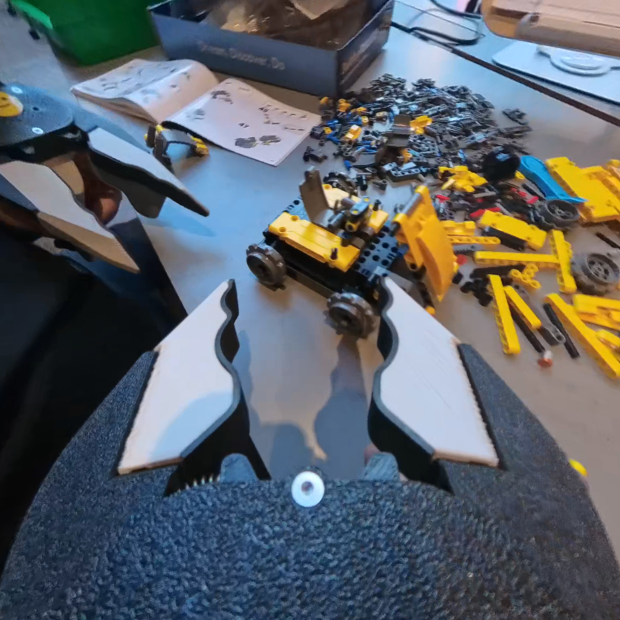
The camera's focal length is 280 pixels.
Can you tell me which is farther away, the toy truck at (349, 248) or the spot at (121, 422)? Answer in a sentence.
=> Of the toy truck at (349, 248) and the spot at (121, 422), the one with the larger depth is the toy truck at (349, 248).
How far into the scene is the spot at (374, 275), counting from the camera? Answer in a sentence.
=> The camera sees the spot at (374, 275) at a depth of 20 centimeters.
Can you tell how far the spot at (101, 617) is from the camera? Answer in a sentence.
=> The spot at (101, 617) has a depth from the camera of 4 centimeters.
